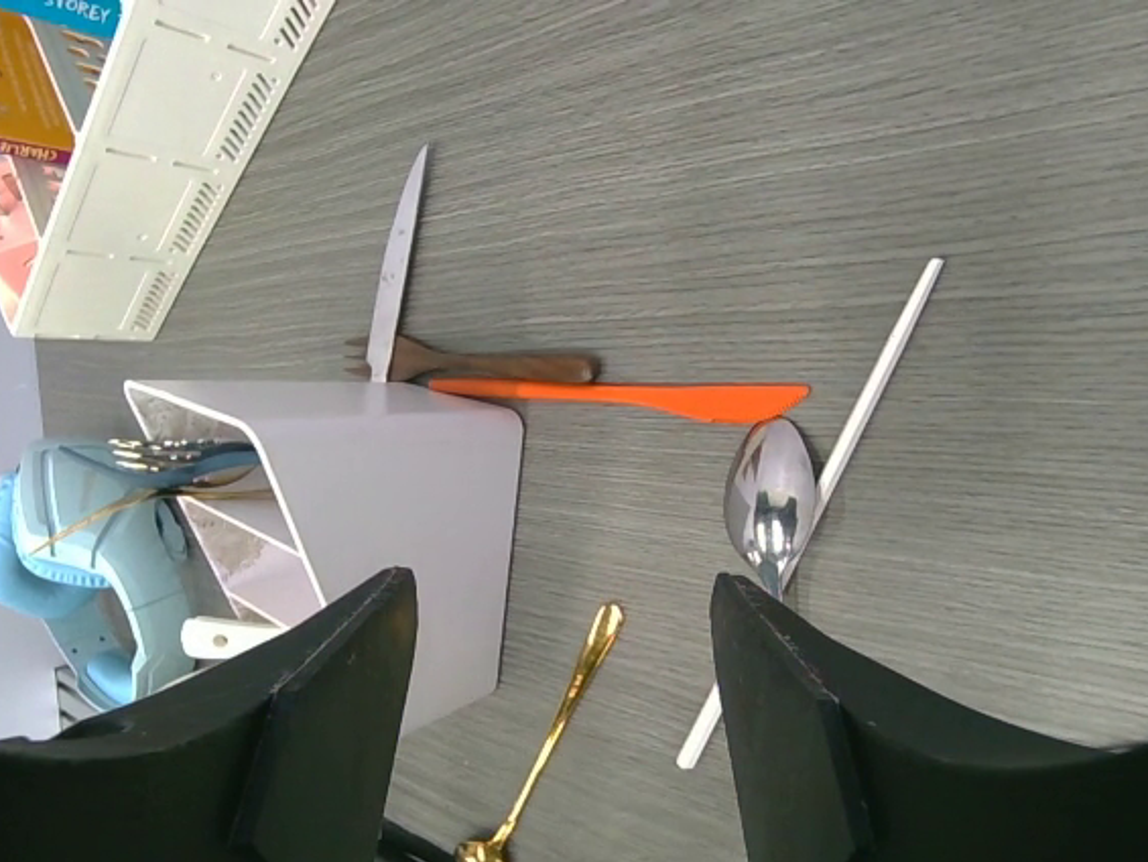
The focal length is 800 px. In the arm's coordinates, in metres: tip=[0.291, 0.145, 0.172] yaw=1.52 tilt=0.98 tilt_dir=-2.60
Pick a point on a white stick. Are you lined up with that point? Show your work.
White stick: pixel (899, 340)
Going straight down, the gripper lands at: (858, 503)
Error right in the image ≈ 0.012 m
Error up in the image ≈ 0.054 m
Image right, in the arm's axes = (cos(yaw), sin(yaw)) = (cos(1.52), sin(1.52)) = (0.051, 0.999)
Image up, in the arm's axes = (-sin(yaw), cos(yaw)) = (-0.999, 0.051)
Move = error right * image right + error up * image up = 0.012 * (0.051, 0.999) + 0.054 * (-0.999, 0.051) = (-0.053, 0.015) m
Goal = tip + move = (0.291, 0.145) + (-0.053, 0.015) = (0.238, 0.160) m
Distance to move = sqrt((-0.053)^2 + 0.015^2) = 0.055 m
Lined up (within 0.02 m)? 0.055 >= 0.02, so no
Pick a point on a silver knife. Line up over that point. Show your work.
Silver knife: pixel (397, 259)
Going straight down, the gripper lands at: (858, 503)
Error right in the image ≈ -0.228 m
Error up in the image ≈ 0.101 m
Image right, in the arm's axes = (cos(yaw), sin(yaw)) = (cos(1.52), sin(1.52)) = (0.051, 0.999)
Image up, in the arm's axes = (-sin(yaw), cos(yaw)) = (-0.999, 0.051)
Move = error right * image right + error up * image up = -0.228 * (0.051, 0.999) + 0.101 * (-0.999, 0.051) = (-0.113, -0.223) m
Goal = tip + move = (0.291, 0.145) + (-0.113, -0.223) = (0.178, -0.078) m
Distance to move = sqrt((-0.113)^2 + (-0.223)^2) = 0.250 m
Lined up before moving (within 0.02 m)? 0.250 >= 0.02, so no
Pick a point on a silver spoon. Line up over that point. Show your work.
Silver spoon: pixel (771, 497)
Going straight down, the gripper lands at: (858, 503)
Error right in the image ≈ -0.026 m
Error up in the image ≈ 0.001 m
Image right, in the arm's axes = (cos(yaw), sin(yaw)) = (cos(1.52), sin(1.52)) = (0.051, 0.999)
Image up, in the arm's axes = (-sin(yaw), cos(yaw)) = (-0.999, 0.051)
Move = error right * image right + error up * image up = -0.026 * (0.051, 0.999) + 0.001 * (-0.999, 0.051) = (-0.002, -0.026) m
Goal = tip + move = (0.291, 0.145) + (-0.002, -0.026) = (0.289, 0.119) m
Distance to move = sqrt((-0.002)^2 + (-0.026)^2) = 0.026 m
Lined up before moving (within 0.02 m)? 0.026 >= 0.02, so no
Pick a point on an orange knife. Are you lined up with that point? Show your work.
Orange knife: pixel (736, 401)
Going straight down, the gripper lands at: (858, 503)
Error right in the image ≈ -0.046 m
Error up in the image ≈ 0.033 m
Image right, in the arm's axes = (cos(yaw), sin(yaw)) = (cos(1.52), sin(1.52)) = (0.051, 0.999)
Image up, in the arm's axes = (-sin(yaw), cos(yaw)) = (-0.999, 0.051)
Move = error right * image right + error up * image up = -0.046 * (0.051, 0.999) + 0.033 * (-0.999, 0.051) = (-0.035, -0.044) m
Goal = tip + move = (0.291, 0.145) + (-0.035, -0.044) = (0.256, 0.101) m
Distance to move = sqrt((-0.035)^2 + (-0.044)^2) = 0.056 m
Lined up (within 0.02 m)? 0.056 >= 0.02, so no
